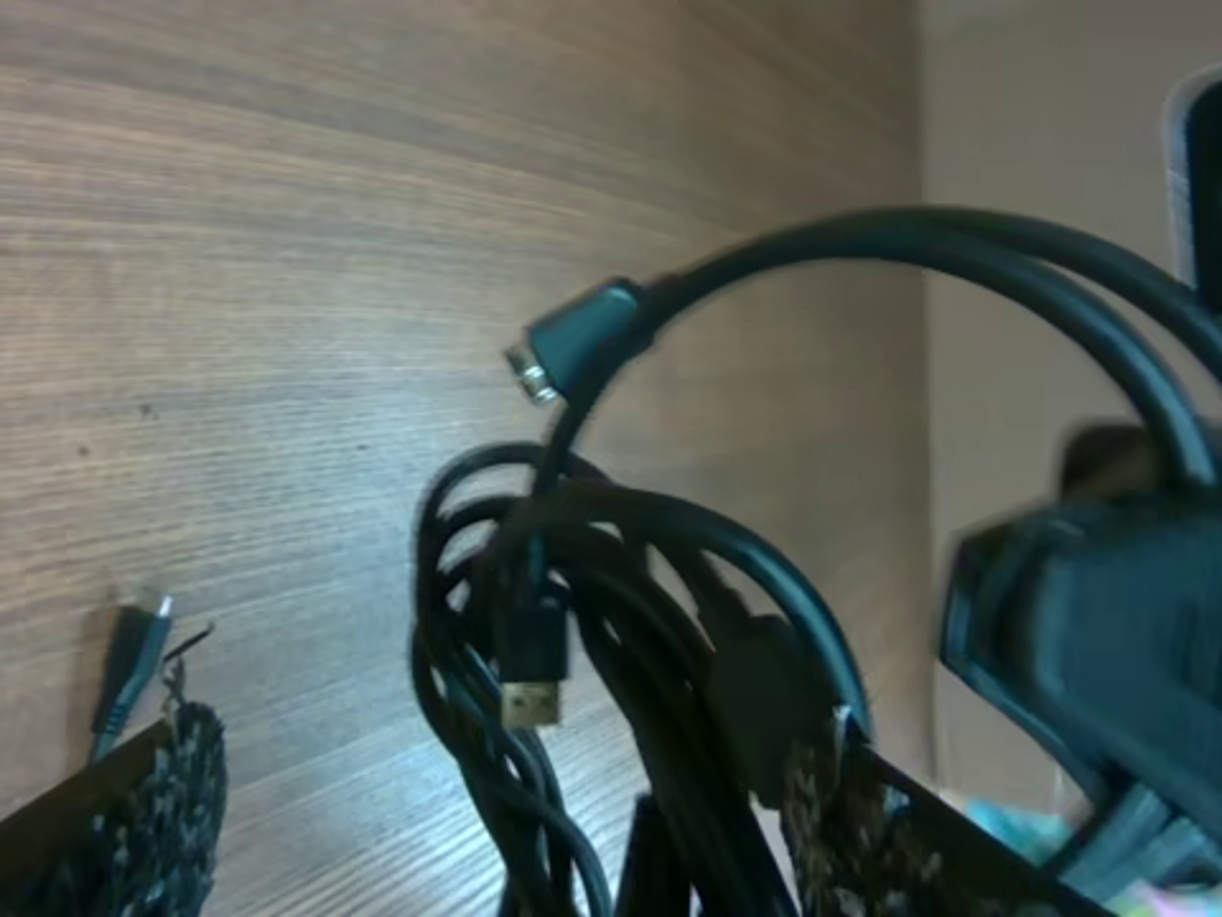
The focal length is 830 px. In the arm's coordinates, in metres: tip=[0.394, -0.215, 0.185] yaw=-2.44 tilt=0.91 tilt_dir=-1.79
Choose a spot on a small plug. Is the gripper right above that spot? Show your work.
Small plug: at (143, 625)
Spot straight below the gripper: (12, 596)
Error right in the image ≈ 0.037 m
Error up in the image ≈ -0.012 m
Image right, in the arm's axes = (cos(yaw), sin(yaw)) = (cos(-2.44), sin(-2.44)) = (-0.764, -0.645)
Image up, in the arm's axes = (-sin(yaw), cos(yaw)) = (0.645, -0.764)
Move = error right × image right + error up × image up = 0.037 × (-0.764, -0.645) + (-0.012) × (0.645, -0.764) = (-0.036, -0.015) m
New position = tip + move = (0.394, -0.215) + (-0.036, -0.015) = (0.358, -0.230) m
Distance to move = √((-0.036)² + (-0.015)²) = 0.039 m
Lined up (within 0.02 m)? 0.039 ≥ 0.02, so no
